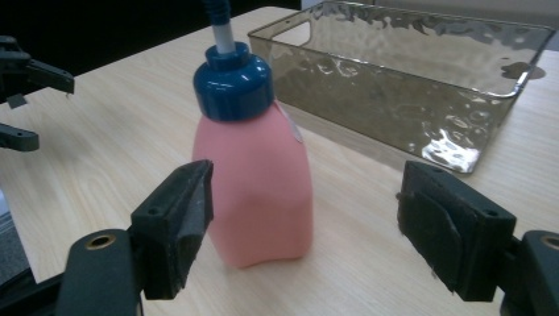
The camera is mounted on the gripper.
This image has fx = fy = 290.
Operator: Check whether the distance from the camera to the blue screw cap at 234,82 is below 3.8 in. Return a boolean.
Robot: False
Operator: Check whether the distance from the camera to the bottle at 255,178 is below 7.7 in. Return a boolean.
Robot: True
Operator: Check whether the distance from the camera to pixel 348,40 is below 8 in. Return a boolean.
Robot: False
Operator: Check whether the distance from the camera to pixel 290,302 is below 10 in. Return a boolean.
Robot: True
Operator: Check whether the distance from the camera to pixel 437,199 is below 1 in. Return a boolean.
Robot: False
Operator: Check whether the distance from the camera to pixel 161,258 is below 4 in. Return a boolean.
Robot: True
